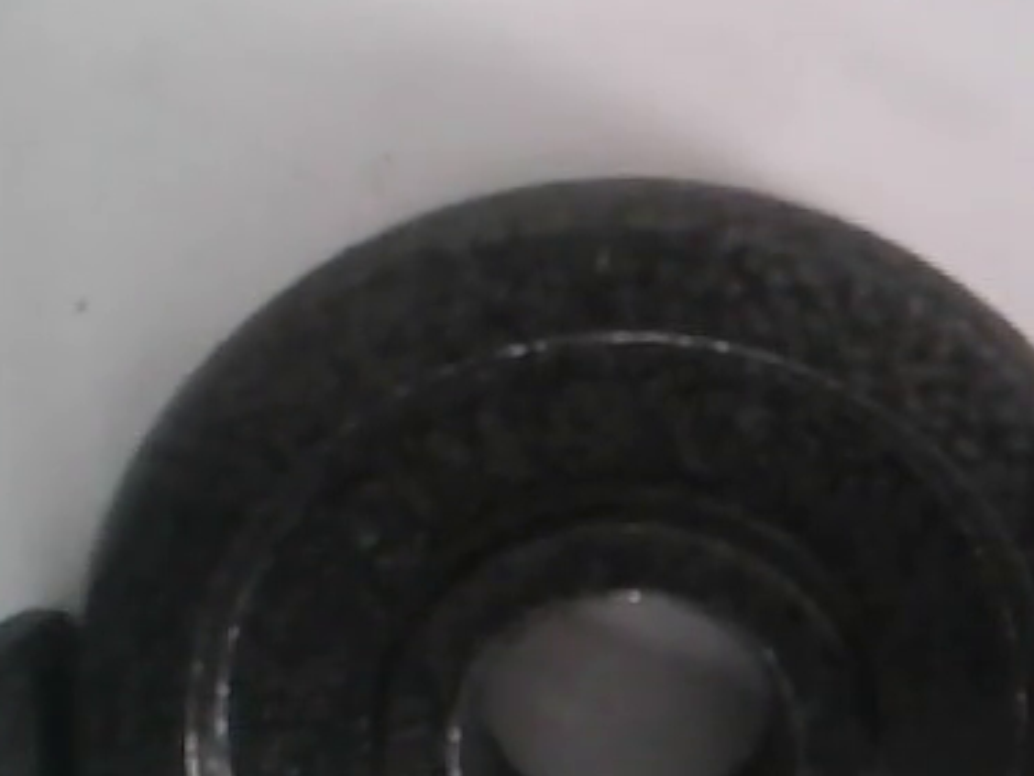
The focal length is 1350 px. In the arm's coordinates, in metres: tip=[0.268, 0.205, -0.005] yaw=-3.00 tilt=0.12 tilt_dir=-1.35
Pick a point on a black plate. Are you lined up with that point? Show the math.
Black plate: pixel (639, 463)
Where the gripper would land: (652, 709)
Error right in the image ≈ -0.002 m
Error up in the image ≈ 0.028 m
Image right, in the arm's axes = (cos(yaw), sin(yaw)) = (cos(-3.00), sin(-3.00)) = (-0.990, -0.141)
Image up, in the arm's axes = (-sin(yaw), cos(yaw)) = (0.141, -0.990)
Move = error right × image right + error up × image up = -0.002 × (-0.990, -0.141) + 0.028 × (0.141, -0.990) = (0.006, -0.027) m
Target = tip + move = (0.268, 0.205) + (0.006, -0.027) = (0.274, 0.178) m
Distance to move = √(0.006² + (-0.027)²) = 0.028 m
Lined up (within 0.02 m)? 0.028 ≥ 0.02, so no
